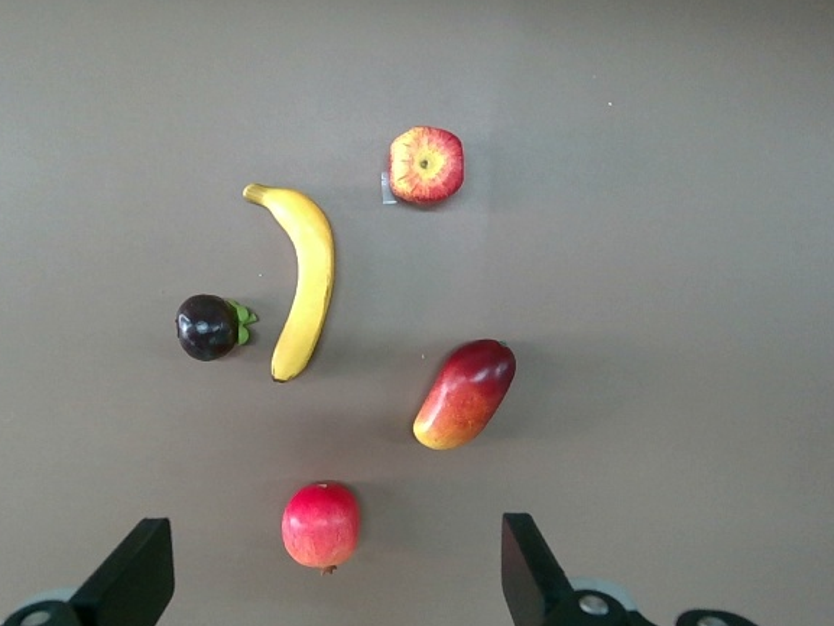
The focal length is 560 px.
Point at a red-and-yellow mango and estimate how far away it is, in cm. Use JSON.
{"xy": [466, 392], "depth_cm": 50.8}
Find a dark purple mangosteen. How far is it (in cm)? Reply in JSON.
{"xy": [208, 327], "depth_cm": 51.1}
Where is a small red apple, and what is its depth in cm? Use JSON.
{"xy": [425, 164], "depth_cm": 47.7}
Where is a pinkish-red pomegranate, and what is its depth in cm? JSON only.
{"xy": [321, 522], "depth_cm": 52.5}
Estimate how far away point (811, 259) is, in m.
0.535
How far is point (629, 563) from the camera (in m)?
0.583
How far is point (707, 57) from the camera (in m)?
0.514
